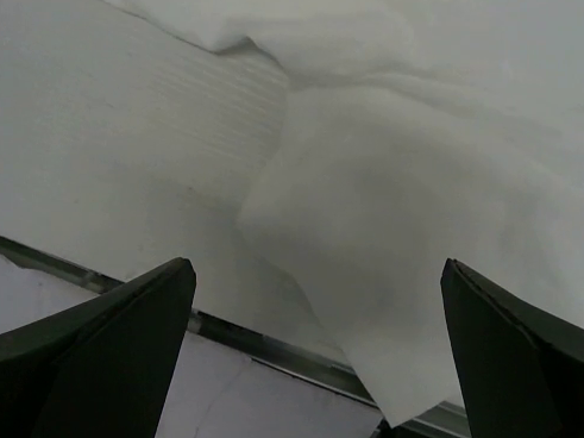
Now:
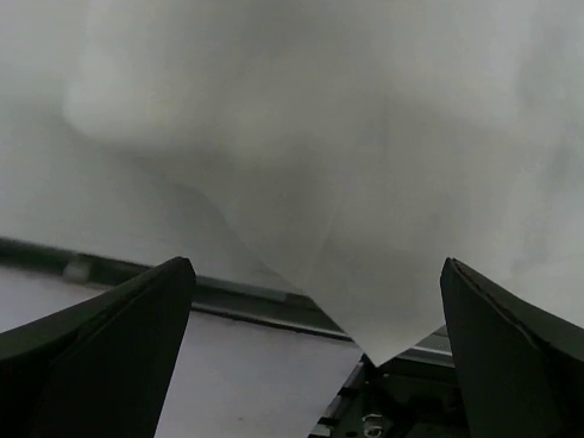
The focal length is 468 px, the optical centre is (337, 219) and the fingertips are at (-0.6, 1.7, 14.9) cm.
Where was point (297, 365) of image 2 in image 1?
[330, 424]
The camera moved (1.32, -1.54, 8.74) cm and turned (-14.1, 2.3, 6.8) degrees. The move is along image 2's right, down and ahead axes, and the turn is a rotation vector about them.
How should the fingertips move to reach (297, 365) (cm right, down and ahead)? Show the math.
Match in image 1: (330, 424)
Lens distortion: small
With the camera's turn undone = (330, 424) rotated by (14.1, -2.3, -6.8) degrees = (328, 299)
Disparity in y = 299 - 365 = -66 px
Pixels from centre = 299 - 219 = 80 px
Depth = (focal length * move down - pixels from centre * move ahead) / disparity = (468 * (-1.54) - 80 * 8.74) / (-66) = (-720.72 - 699.2) / (-66) = -1419.92 / (-66) = 21.5 cm
Right of the camera = (x - centre x) * depth / focal length = (297 - 337) * 21.5 / 468 = -1.8 cm
Down from the camera = (y - centre y) * depth / focal length = (365 - 219) * 21.5 / 468 = 6.7 cm
Offset = (right, down, depth) - fingertips = (-1.8, 6.7, 21.5) - (-0.6, 1.7, 14.9) = (-1.2, 5.0, 6.6) cm
Would the fingertips close on that exact spot? no
